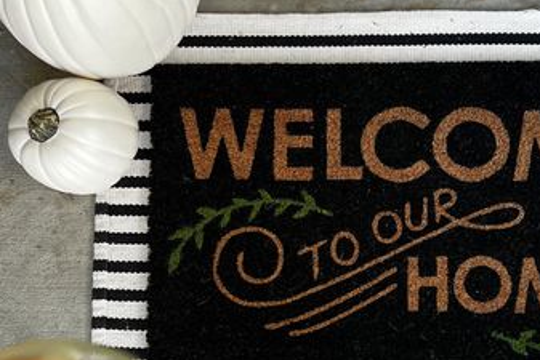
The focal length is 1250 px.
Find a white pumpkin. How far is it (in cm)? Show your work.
Pixel: (74, 135)
Edge pixels: (10, 120), (137, 149)
Size in pixels = sqrt((137 - 10)^2 + (149 - 120)^2) = 130 px
Real size ≈ 16.5 cm
Depth = focal length * real size / size in pixels = 1250 * 16.5 / 130 = 158.7 cm
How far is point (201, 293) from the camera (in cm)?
172.0
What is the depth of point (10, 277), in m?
1.754
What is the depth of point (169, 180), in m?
1.728
